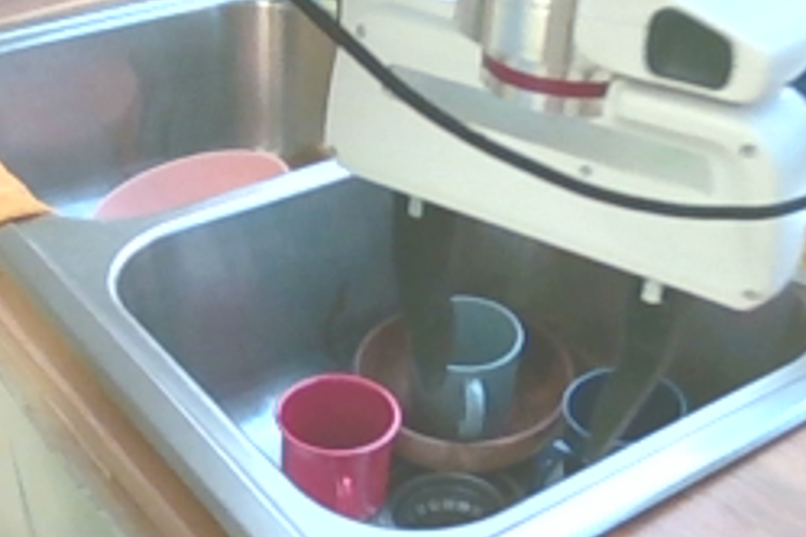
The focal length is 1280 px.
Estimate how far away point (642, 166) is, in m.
0.45
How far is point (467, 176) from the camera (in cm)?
48.8
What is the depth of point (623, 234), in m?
0.46
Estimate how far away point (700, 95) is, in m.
0.41
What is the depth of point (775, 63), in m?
0.39
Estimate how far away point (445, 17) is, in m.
0.47
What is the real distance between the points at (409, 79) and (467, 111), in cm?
2.8
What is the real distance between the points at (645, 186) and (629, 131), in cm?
2.0
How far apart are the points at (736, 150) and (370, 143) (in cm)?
14.9
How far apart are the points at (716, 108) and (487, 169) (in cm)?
9.8
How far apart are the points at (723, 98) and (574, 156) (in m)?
0.07
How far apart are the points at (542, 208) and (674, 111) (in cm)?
6.9
